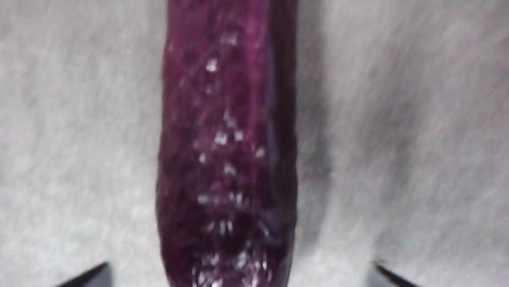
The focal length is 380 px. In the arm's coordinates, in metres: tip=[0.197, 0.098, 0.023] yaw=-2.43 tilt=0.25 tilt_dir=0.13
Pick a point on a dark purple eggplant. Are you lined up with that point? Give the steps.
Dark purple eggplant: pixel (228, 180)
Going straight down, the gripper lands at: (242, 271)
Error right in the image ≈ -0.002 m
Error up in the image ≈ 0.035 m
Image right, in the arm's axes = (cos(yaw), sin(yaw)) = (cos(-2.43), sin(-2.43)) = (-0.757, -0.653)
Image up, in the arm's axes = (-sin(yaw), cos(yaw)) = (0.653, -0.757)
Move = error right × image right + error up × image up = -0.002 × (-0.757, -0.653) + 0.035 × (0.653, -0.757) = (0.024, -0.025) m
New position = tip + move = (0.197, 0.098) + (0.024, -0.025) = (0.221, 0.073) m
Distance to move = √(0.024² + (-0.025)²) = 0.035 m
Lined up (within 0.02 m)? 0.035 ≥ 0.02, so no
